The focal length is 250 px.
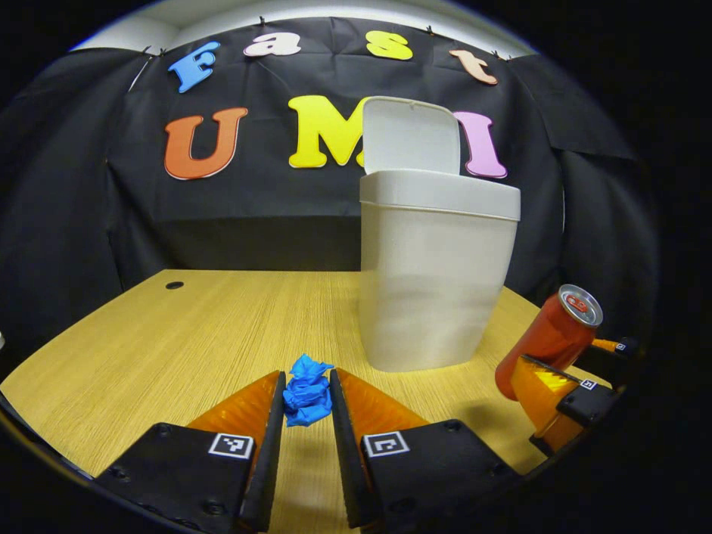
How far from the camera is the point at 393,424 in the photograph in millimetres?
80

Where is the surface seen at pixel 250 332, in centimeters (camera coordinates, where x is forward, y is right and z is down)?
(37.0, -17.6, 12.8)

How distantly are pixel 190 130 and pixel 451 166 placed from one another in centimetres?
75.2

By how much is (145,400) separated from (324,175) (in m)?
0.714

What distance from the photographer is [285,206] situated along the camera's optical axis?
2.156 feet

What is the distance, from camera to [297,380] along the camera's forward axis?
0.401 ft

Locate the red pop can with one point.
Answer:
(547, 337)

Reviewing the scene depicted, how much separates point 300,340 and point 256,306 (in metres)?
0.158

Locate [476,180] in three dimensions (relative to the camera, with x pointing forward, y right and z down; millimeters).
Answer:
(211, 126, -98)

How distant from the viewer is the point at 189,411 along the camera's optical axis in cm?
17.6

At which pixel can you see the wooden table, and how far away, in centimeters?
(169, 352), 26.5 centimeters

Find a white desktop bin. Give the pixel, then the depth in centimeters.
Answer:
[433,284], 25.3 centimeters

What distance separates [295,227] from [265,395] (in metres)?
0.628

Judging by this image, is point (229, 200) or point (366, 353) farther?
point (229, 200)

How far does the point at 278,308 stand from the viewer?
1.539 feet

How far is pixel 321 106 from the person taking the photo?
1.948 feet

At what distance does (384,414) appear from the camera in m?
0.088

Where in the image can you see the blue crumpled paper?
(307,395)

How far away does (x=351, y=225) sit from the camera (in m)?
0.707

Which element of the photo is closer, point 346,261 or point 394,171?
point 394,171

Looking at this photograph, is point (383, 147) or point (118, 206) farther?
point (118, 206)
